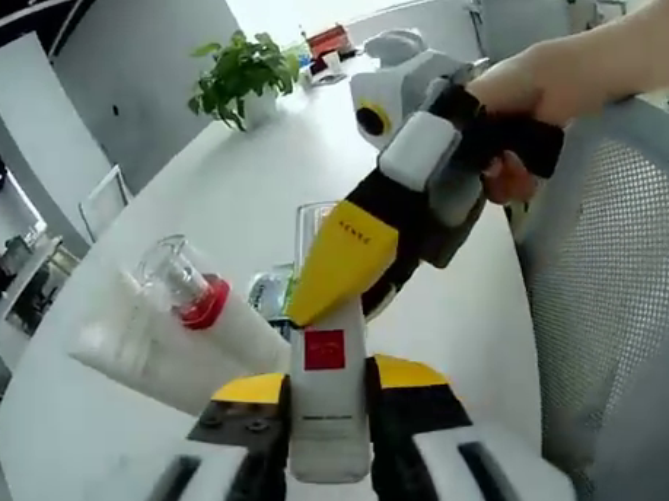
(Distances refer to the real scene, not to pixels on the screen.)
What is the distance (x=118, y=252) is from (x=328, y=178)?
2.031 ft

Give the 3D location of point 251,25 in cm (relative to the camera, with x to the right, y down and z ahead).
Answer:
(-65.2, -177.1, 189.1)

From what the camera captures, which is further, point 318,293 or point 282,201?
point 282,201

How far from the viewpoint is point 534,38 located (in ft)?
2.954

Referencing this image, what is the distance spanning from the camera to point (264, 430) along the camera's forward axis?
7.1cm

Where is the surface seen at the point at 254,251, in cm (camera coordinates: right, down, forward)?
(-11.3, 0.2, 42.5)

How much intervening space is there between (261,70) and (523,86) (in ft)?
2.837

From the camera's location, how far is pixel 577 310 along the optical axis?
6.67 inches

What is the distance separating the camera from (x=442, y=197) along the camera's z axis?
132mm

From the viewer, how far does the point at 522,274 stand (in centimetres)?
24.5

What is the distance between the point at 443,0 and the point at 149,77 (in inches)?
104.21

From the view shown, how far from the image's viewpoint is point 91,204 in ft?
2.945

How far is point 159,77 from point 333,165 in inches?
107.63

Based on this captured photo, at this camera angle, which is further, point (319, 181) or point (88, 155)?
point (88, 155)

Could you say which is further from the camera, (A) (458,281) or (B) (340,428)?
(A) (458,281)

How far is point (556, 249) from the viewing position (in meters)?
0.205

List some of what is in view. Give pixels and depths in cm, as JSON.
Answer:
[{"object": "potted plant", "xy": [242, 73], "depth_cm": 78.2}, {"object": "white table", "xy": [228, 185], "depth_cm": 65.5}]

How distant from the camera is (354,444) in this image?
0.088 meters
